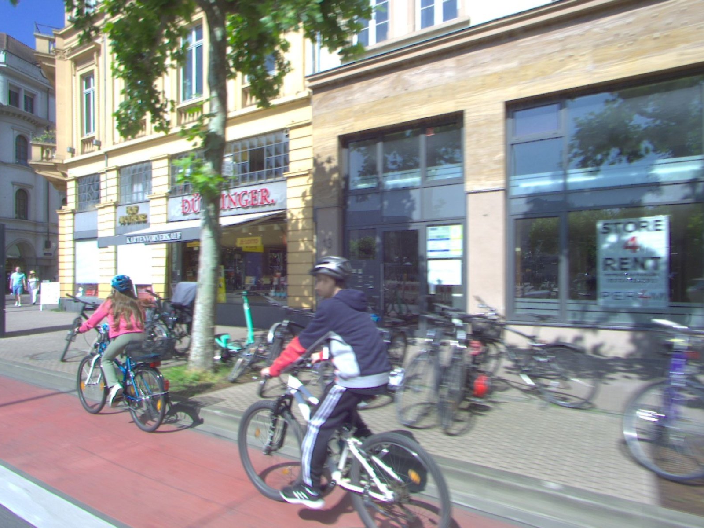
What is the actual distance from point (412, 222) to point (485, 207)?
1.61m

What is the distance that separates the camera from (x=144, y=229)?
12941 millimetres

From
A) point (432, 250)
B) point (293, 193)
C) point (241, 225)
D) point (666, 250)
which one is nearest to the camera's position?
point (666, 250)

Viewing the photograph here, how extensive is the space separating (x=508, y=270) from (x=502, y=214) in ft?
3.47

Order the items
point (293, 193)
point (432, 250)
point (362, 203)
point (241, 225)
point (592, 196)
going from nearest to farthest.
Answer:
point (592, 196)
point (432, 250)
point (362, 203)
point (293, 193)
point (241, 225)

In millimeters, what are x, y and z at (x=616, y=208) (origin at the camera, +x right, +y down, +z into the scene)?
(4586, -919, 7457)

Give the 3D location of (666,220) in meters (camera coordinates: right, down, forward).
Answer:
(5.22, -0.69, 7.12)

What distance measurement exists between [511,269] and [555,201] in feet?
4.70

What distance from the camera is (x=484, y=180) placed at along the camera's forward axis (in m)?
8.43

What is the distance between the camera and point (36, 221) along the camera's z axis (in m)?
33.8

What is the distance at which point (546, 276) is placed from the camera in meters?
15.9

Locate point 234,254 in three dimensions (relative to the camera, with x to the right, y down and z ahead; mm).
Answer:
(-4219, -322, 15578)

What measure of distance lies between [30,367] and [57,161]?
534 inches

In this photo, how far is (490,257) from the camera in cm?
837

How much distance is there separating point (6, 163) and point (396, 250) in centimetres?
3254

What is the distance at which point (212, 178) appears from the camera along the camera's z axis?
19.7 ft

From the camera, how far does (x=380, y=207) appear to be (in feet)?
32.4

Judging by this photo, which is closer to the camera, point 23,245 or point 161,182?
point 161,182

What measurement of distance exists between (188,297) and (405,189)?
4976mm

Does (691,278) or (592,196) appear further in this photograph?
(691,278)

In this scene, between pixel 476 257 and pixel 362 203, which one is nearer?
pixel 476 257

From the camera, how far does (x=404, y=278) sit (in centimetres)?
1454

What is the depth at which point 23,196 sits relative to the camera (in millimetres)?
32994
